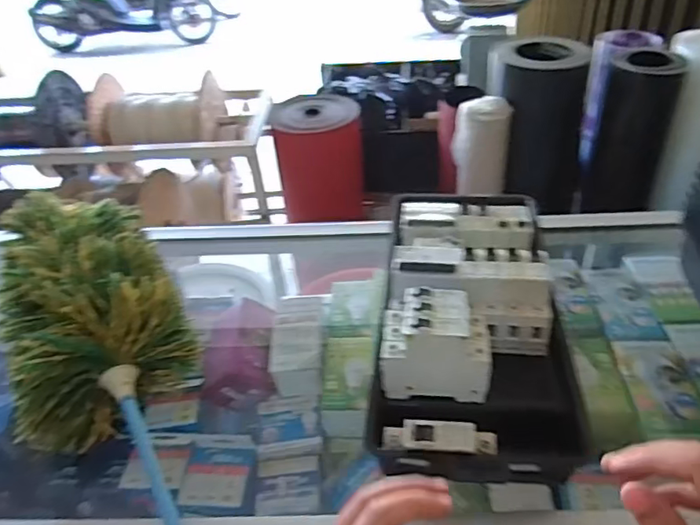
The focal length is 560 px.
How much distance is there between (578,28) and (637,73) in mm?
1242

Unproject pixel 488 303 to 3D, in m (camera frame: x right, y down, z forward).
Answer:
(0.113, 0.034, 0.446)

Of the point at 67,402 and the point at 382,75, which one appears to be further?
the point at 382,75

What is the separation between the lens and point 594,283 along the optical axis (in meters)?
0.66

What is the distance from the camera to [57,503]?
23.87 inches

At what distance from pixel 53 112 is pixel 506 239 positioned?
135.6cm

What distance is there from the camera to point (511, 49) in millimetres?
1350

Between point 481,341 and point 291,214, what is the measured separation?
4.288 feet

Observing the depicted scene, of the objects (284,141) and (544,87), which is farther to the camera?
(284,141)

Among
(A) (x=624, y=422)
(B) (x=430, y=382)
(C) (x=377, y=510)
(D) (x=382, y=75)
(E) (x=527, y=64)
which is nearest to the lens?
(C) (x=377, y=510)

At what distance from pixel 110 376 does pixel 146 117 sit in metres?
1.15

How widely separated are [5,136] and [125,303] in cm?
114.6

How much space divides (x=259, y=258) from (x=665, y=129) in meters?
1.08

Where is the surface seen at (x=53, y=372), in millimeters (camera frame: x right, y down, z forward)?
(-224, 84, 439)

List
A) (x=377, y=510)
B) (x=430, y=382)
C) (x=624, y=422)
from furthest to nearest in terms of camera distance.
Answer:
1. (x=624, y=422)
2. (x=430, y=382)
3. (x=377, y=510)

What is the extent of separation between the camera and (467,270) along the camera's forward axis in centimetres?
43.8

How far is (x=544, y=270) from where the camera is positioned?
0.44 m

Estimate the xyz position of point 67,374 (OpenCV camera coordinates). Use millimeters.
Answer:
(-218, 87, 448)

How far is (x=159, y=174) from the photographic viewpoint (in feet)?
4.76

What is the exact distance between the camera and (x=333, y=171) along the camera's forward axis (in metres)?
1.66

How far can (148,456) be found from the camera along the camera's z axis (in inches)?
16.58

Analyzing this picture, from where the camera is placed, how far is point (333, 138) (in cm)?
158.9
